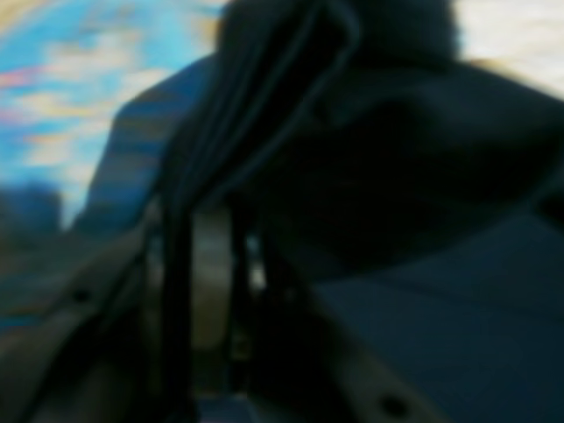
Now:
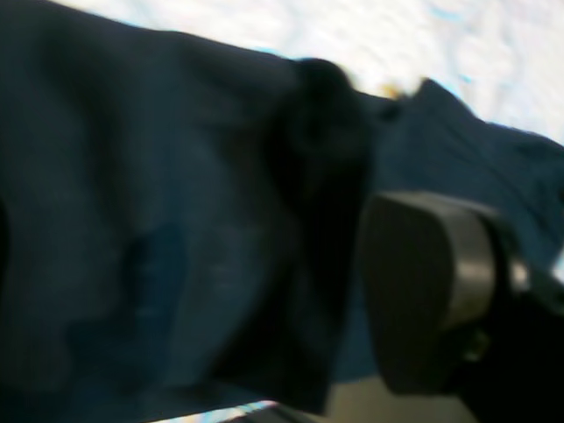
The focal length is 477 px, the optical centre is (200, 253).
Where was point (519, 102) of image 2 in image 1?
out of view
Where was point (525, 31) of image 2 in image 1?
out of view
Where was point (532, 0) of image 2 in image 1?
out of view
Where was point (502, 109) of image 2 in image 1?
out of view
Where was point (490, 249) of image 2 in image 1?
on the gripper
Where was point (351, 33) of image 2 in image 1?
out of view
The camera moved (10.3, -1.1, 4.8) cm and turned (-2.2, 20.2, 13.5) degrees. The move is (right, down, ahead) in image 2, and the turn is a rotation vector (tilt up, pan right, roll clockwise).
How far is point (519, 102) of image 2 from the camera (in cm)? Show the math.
Same point in image 1: out of view, so can't triangulate
Depth ≈ 40.4 cm
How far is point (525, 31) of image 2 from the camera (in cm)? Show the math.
Same point in image 1: out of view, so can't triangulate
Depth ≈ 39.1 cm
